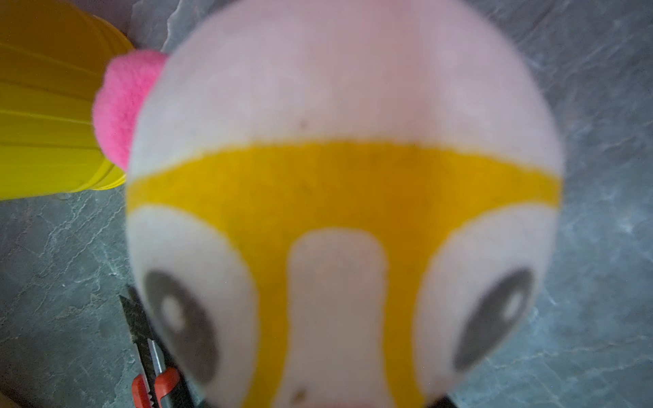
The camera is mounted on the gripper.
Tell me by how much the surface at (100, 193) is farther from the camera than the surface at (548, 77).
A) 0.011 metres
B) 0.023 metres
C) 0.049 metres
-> C
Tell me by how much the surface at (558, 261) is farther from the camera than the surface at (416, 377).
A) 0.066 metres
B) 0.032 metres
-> A
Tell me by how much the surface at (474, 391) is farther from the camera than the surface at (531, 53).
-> 0.024 metres.
